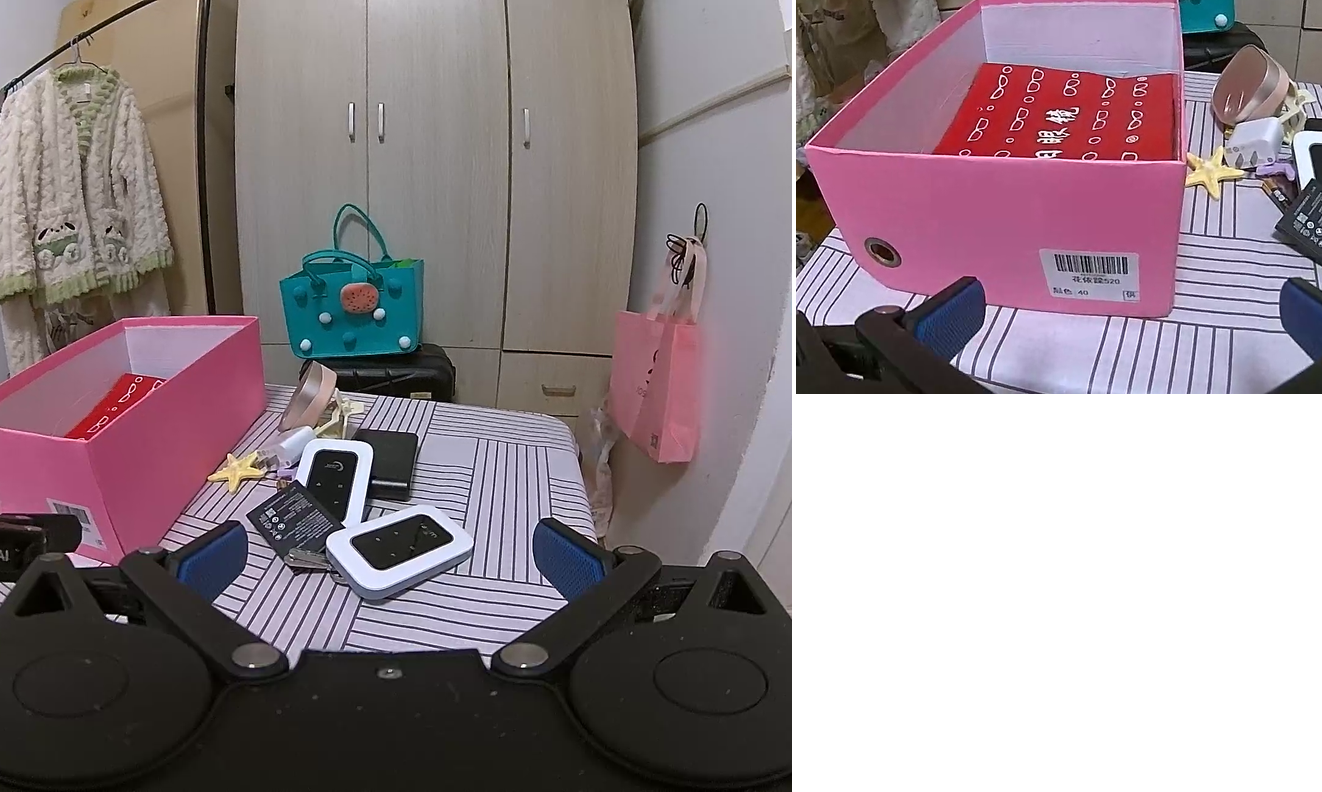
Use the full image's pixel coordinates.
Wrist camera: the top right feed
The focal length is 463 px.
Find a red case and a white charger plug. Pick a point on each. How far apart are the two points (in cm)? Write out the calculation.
Red case: pixel (1060, 120), depth ≈ 41.2 cm
White charger plug: pixel (1255, 140), depth ≈ 36.3 cm
Offset across the image ≈ 16.5 cm
Depth offset = 41.2 − 36.3 = 4.9 cm
Straight-line distance = √(offset across the image² + depth offset²) = √(16.5² + 4.9²) = 17.2 cm
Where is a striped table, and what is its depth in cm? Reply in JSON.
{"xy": [1245, 348], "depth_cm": 24.2}
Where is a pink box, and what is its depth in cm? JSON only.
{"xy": [998, 219], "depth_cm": 22.3}
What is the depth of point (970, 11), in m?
0.425
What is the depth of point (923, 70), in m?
0.356
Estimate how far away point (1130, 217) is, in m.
0.214
